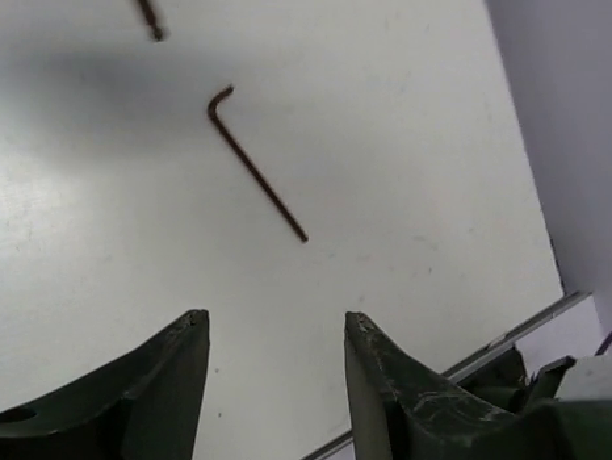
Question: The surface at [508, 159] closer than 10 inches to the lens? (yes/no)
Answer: No.

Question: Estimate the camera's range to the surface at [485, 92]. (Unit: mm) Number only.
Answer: 650

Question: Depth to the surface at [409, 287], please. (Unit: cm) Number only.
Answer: 53

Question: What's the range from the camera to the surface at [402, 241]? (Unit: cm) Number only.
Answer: 53

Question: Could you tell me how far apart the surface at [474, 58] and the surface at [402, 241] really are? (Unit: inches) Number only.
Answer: 11

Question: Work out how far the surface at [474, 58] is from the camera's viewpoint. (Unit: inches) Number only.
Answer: 26

